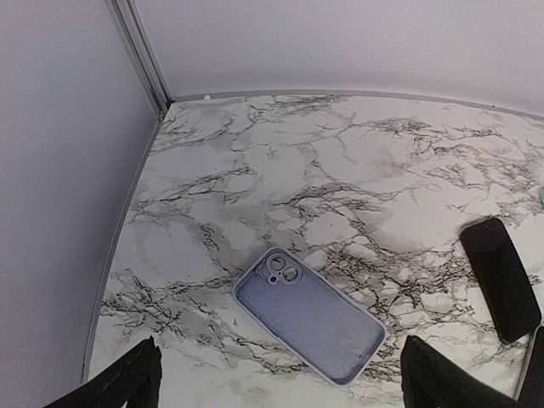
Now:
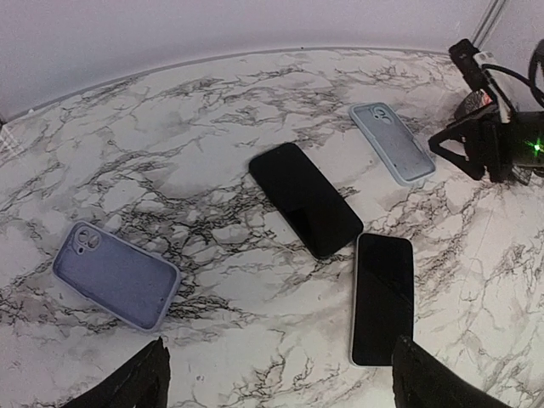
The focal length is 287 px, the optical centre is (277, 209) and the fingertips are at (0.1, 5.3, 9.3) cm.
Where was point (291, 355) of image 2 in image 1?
out of view
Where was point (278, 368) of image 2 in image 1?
out of view
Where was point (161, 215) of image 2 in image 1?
[372, 265]
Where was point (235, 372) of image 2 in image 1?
out of view
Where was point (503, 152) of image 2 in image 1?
out of view
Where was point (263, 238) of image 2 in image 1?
[464, 313]
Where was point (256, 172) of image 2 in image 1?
[467, 243]
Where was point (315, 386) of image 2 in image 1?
out of view
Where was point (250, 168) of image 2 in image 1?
[462, 236]
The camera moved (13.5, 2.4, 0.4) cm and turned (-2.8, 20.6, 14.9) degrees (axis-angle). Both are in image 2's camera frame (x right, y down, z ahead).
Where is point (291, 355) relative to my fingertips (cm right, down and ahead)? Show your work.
Match in image 1: out of view, so can't triangulate
Depth by eye ≈ 25.3 cm
Right of the camera ≈ 1.4 cm
Down from the camera ≈ 14.1 cm
Offset = (right, down, depth) − fingertips = (1.4, 14.1, 25.3) − (0.1, 5.3, 9.3) = (1.3, 8.8, 16.0) cm
Would closing now pinch that exact spot? no
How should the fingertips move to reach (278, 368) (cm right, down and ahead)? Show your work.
Match in image 1: out of view, so can't triangulate
Depth by eye ≈ 24.6 cm
Right of the camera ≈ 0.1 cm
Down from the camera ≈ 15.2 cm
Offset = (right, down, depth) − fingertips = (0.1, 15.2, 24.6) − (0.1, 5.3, 9.3) = (0.0, 9.9, 15.3) cm
Would closing now pinch that exact spot? no
